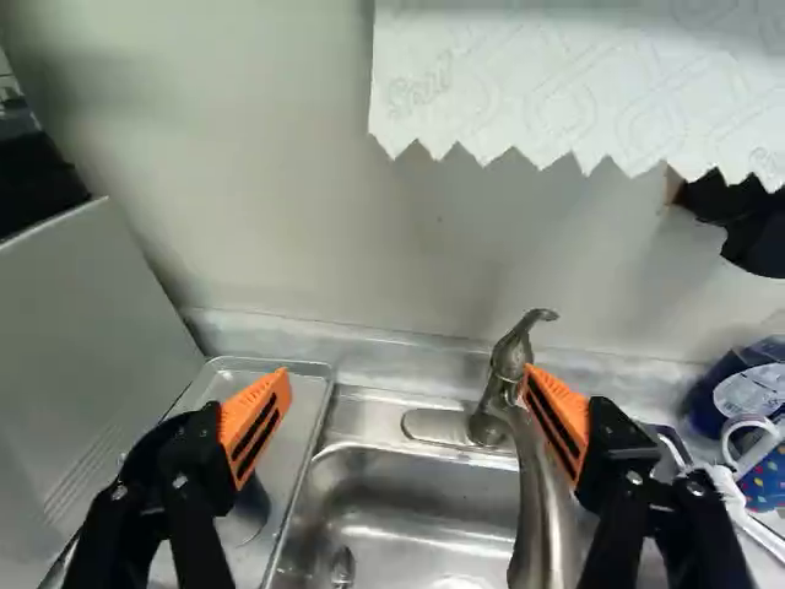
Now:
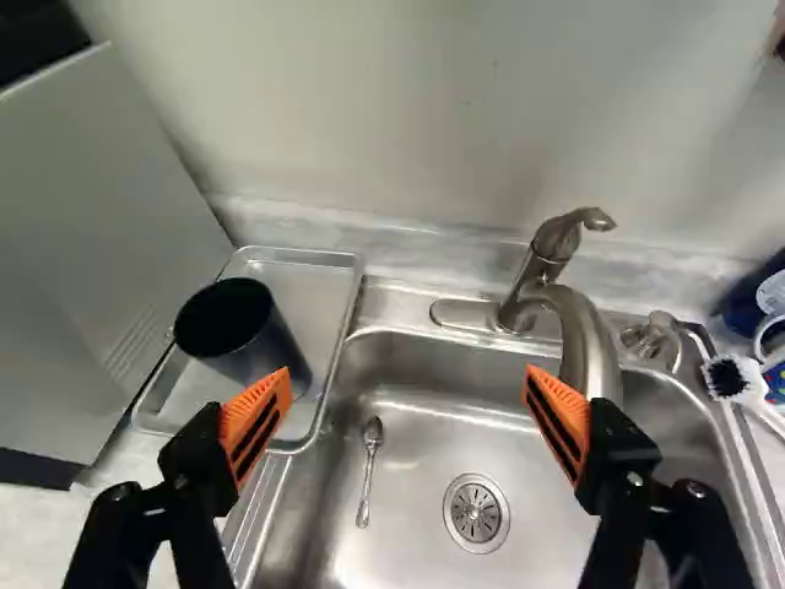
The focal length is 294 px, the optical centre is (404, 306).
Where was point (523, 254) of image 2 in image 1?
[487, 364]
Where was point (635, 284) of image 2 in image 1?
[599, 388]
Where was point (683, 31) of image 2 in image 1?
[593, 192]
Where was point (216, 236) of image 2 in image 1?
[186, 349]
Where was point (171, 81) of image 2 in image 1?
[164, 219]
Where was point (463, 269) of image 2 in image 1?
[433, 376]
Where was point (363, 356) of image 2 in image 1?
[332, 476]
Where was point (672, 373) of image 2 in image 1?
hidden
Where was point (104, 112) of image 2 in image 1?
[93, 253]
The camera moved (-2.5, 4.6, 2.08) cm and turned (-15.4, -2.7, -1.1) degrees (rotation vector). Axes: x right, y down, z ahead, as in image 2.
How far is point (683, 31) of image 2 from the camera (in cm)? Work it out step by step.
Match in image 1: (593, 192)
Lens distortion: too large to triangulate
Depth by eye: about 25.2 cm
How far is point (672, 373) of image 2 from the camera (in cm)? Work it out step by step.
Match in image 1: hidden, so can't triangulate
Depth by eye: about 42.5 cm
